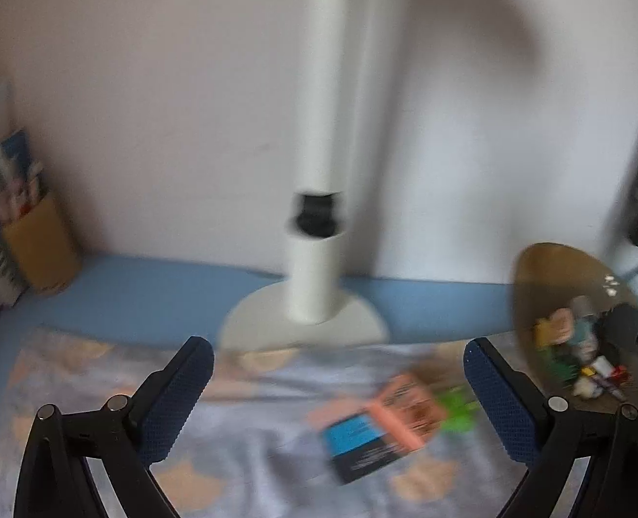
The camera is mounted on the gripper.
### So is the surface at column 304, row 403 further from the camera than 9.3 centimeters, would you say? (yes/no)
yes

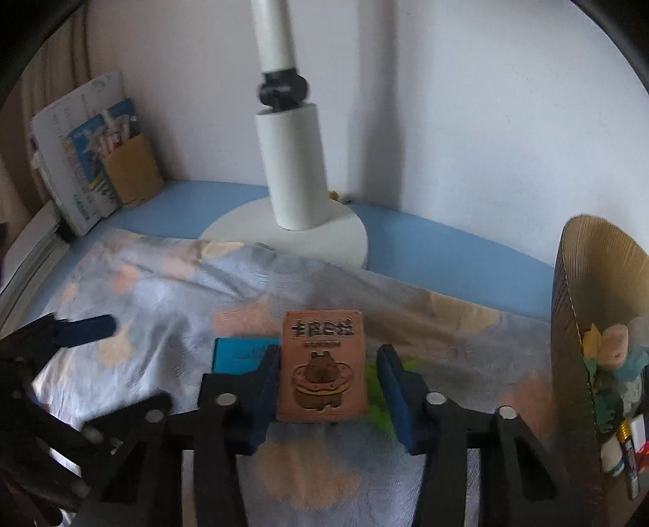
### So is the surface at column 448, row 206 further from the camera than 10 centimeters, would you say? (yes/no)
yes

